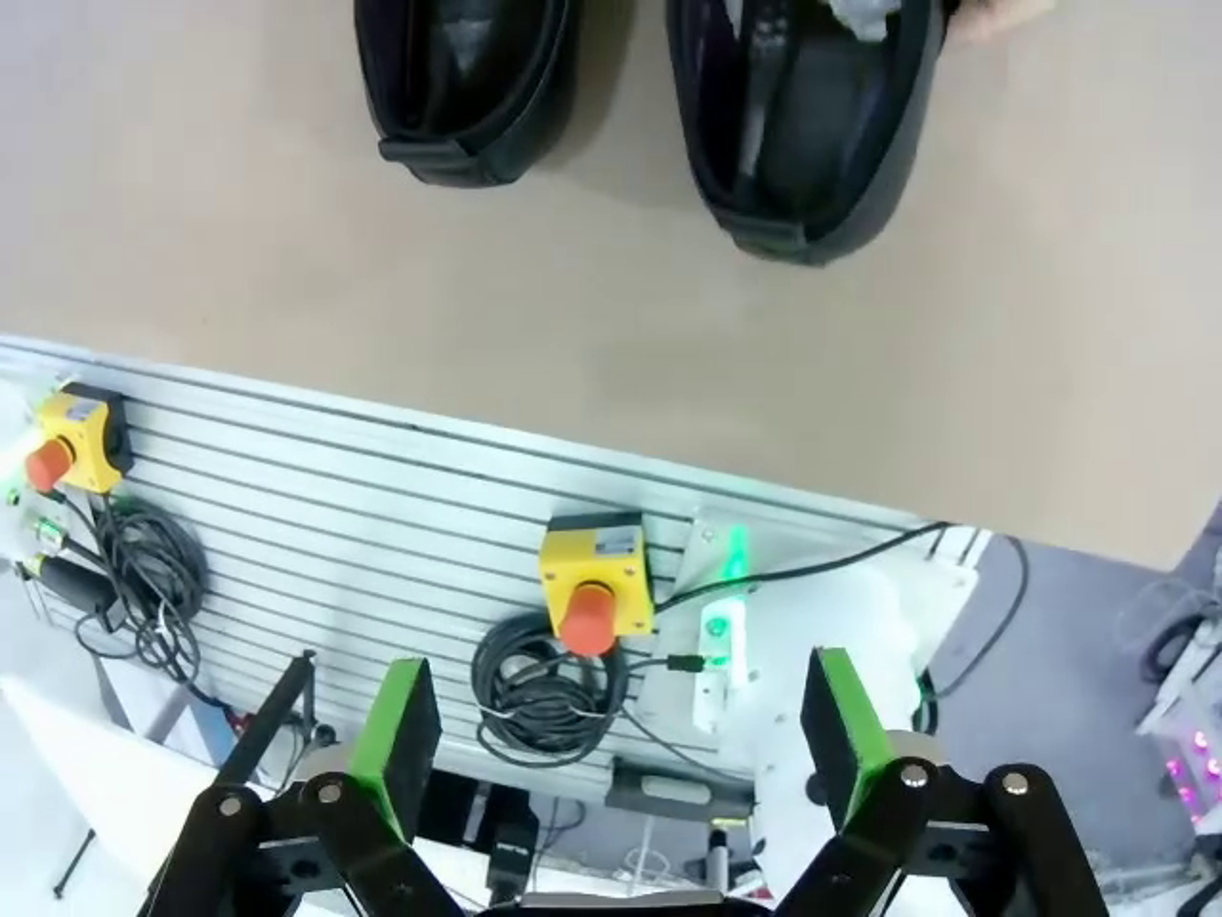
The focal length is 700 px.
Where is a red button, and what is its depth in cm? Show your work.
Location: (587, 629)
Endpoints: (587, 583), (587, 656)
Size in the image = 656 − 583 = 73 px
Physical size ≈ 5.1 cm
Depth = focal length × physical size / size in the image = 700 × 5.1 / 73 = 48.9 cm
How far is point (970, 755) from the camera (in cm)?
176.0
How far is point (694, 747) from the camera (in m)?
0.632
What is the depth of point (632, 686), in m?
0.592
